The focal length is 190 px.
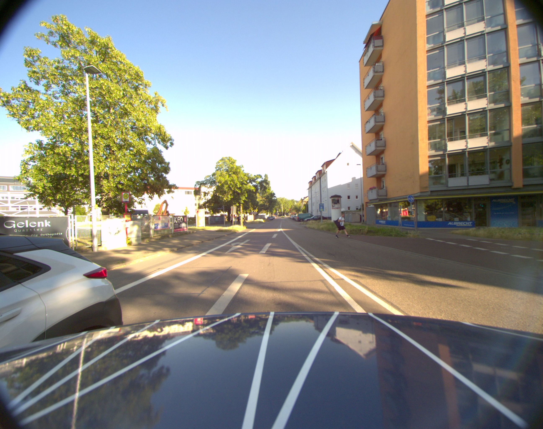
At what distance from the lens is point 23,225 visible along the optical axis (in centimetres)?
705

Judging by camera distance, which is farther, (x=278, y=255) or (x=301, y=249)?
(x=301, y=249)

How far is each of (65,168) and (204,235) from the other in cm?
982

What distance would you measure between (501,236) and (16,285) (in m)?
17.4

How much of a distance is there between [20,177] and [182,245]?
8.54 m

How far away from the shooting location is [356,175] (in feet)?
154

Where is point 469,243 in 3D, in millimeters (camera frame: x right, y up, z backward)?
(10375, -1397, -10035)

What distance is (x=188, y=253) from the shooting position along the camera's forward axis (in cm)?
984

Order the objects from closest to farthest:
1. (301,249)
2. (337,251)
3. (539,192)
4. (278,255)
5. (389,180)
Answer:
(278,255), (337,251), (301,249), (539,192), (389,180)

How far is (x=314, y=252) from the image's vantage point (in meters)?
8.65

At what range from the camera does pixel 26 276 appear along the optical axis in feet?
4.62

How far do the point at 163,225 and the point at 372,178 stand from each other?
24015mm

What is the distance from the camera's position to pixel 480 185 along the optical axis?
13.8 m

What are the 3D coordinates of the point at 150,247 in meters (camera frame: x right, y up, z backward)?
(-7.05, -1.81, -11.00)

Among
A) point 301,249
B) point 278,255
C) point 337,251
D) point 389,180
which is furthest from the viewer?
point 389,180

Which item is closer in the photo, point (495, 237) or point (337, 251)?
point (337, 251)

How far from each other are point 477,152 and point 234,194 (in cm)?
2524

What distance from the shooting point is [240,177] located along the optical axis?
23.3m

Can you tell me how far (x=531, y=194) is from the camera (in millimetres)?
12993

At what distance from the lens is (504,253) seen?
7846mm

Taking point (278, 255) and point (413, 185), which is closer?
point (278, 255)

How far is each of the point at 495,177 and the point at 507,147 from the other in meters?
2.26

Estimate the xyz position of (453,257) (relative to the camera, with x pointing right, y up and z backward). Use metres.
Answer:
(7.03, -1.58, -7.43)
